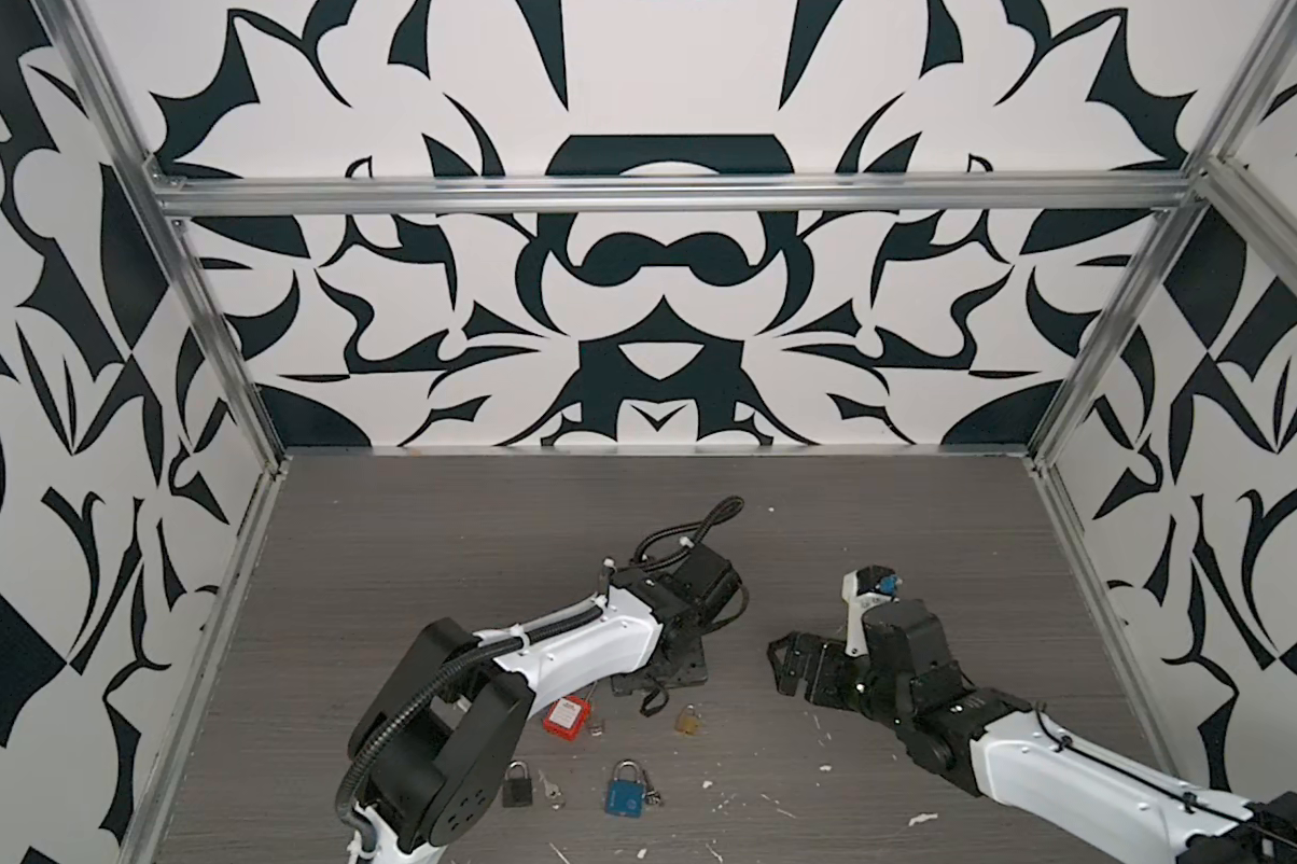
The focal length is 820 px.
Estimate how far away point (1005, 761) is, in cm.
60.2
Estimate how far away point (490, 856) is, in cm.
86.4
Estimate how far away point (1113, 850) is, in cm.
53.1
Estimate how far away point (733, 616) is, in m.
0.825
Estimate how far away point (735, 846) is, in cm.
87.4
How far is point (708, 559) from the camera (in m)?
0.794
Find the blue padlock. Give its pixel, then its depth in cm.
(626, 793), 90.5 cm
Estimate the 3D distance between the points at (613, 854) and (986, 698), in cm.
41.8
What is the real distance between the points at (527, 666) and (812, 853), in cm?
47.7
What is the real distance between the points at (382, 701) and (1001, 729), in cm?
45.7
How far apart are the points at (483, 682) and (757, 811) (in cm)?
48.3
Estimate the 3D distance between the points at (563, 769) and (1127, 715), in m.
0.673
